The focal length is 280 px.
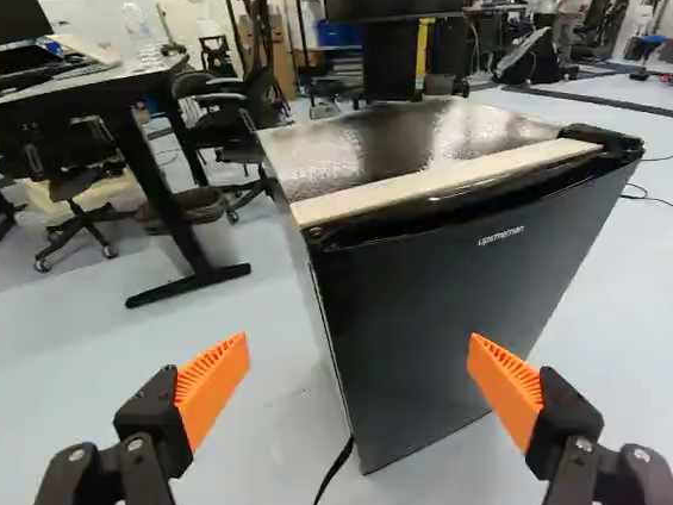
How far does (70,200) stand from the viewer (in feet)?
5.723

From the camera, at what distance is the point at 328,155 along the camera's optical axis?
43.3 cm

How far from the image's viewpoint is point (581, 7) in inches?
194.59

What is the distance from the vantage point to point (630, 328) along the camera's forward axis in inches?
38.31

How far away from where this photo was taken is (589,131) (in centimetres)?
38.3

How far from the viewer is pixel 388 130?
0.499m

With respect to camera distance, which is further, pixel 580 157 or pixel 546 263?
pixel 546 263

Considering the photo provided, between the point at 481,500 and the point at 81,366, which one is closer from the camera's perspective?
the point at 481,500

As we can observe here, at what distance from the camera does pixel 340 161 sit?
16.10 inches

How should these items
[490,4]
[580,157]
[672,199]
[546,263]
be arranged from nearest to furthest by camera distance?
1. [580,157]
2. [546,263]
3. [672,199]
4. [490,4]

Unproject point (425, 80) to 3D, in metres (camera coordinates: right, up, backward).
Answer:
(1.211, 2.301, -3.915)

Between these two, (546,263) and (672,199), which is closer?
(546,263)

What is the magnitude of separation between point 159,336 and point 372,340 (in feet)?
3.881

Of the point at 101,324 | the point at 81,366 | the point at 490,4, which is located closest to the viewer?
the point at 81,366

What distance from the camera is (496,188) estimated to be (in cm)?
32.3

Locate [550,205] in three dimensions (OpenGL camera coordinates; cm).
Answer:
(27.2, 6.0, -34.3)

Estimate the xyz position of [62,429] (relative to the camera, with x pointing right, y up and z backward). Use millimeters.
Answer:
(-918, -594, -954)

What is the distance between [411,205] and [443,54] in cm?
471.1

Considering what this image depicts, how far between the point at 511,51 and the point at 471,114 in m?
5.396

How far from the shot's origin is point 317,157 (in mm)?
430

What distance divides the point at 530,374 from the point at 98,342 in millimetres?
1605

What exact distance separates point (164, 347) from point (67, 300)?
751 millimetres

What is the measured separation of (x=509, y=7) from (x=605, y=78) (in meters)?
1.973
